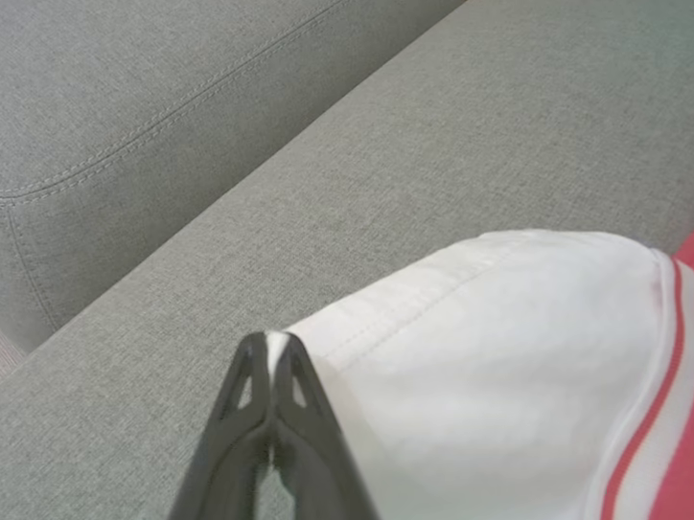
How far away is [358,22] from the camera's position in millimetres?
417

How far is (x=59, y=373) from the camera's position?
6.66 inches

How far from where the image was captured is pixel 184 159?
1.049 feet

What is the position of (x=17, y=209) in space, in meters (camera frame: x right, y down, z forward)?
(-0.203, -0.033, 0.265)

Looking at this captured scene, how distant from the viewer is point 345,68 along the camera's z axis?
1.362ft

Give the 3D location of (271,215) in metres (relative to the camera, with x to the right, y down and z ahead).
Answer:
(-0.036, -0.021, 0.221)

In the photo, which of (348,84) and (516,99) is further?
(348,84)

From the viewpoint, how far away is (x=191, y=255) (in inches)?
8.27

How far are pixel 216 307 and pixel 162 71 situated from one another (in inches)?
8.33

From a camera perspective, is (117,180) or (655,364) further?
(117,180)

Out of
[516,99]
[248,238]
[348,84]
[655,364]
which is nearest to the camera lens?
[655,364]

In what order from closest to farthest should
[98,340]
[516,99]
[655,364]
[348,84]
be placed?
[655,364]
[98,340]
[516,99]
[348,84]

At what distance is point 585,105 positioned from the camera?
0.260m

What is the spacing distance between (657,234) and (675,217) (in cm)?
1.4

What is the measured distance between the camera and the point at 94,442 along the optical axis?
0.147 m

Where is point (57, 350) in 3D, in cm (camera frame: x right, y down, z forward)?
(-12.3, 3.8, 17.9)

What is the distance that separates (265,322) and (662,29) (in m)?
0.295

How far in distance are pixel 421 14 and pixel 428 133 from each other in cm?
27.9

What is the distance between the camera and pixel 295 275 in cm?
19.3

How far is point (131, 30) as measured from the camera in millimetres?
324

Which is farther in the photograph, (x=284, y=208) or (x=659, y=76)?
(x=659, y=76)

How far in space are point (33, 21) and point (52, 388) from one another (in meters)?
0.291

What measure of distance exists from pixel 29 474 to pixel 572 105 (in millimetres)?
293
